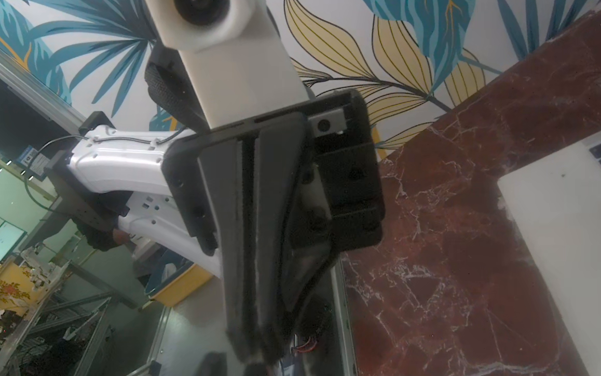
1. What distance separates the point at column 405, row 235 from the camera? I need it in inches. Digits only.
22.0
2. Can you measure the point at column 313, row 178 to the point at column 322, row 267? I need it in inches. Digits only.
1.5
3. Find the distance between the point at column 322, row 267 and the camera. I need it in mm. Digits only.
157
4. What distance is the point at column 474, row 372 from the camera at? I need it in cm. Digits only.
39.3
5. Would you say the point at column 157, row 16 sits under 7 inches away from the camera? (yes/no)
Yes
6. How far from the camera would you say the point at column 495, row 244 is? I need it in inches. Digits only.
17.9
